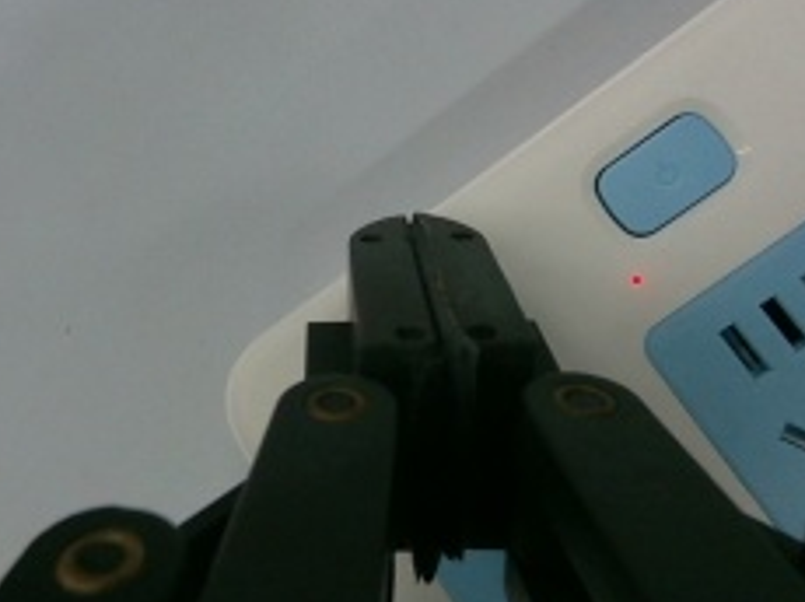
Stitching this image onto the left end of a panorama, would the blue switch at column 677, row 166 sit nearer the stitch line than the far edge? yes
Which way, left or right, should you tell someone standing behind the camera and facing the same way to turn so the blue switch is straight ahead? right
